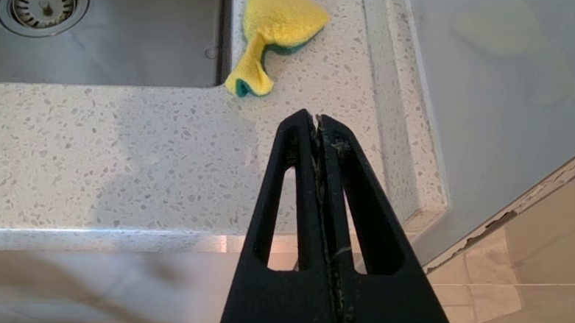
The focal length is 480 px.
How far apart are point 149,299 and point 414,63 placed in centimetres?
28.9

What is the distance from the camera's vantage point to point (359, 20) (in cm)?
36.2

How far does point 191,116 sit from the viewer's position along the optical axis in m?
0.308

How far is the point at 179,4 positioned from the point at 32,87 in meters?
0.369

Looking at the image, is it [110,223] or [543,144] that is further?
[110,223]

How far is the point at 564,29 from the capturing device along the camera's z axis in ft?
0.573

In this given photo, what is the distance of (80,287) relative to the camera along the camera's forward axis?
37.6 centimetres

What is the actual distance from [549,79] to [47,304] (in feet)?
1.399

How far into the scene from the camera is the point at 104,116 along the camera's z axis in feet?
0.986

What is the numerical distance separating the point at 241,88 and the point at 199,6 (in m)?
0.371

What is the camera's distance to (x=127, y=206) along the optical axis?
0.931 ft

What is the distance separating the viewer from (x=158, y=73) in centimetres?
57.7

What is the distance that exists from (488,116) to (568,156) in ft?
0.186

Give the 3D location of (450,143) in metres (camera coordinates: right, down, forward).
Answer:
(0.089, -0.010, 0.265)

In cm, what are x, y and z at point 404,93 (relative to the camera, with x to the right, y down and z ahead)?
(7.2, -4.2, 29.4)

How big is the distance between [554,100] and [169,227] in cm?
20.8

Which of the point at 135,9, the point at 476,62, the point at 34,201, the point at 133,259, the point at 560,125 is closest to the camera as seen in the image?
the point at 560,125

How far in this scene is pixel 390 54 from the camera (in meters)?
0.312

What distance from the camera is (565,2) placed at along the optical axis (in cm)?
17.3

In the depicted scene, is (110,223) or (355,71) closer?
(110,223)

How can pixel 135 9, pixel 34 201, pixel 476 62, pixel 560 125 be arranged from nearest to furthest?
pixel 560 125
pixel 476 62
pixel 34 201
pixel 135 9

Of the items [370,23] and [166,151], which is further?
[370,23]

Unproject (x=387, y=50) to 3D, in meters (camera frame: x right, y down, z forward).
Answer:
(0.066, -0.073, 0.315)
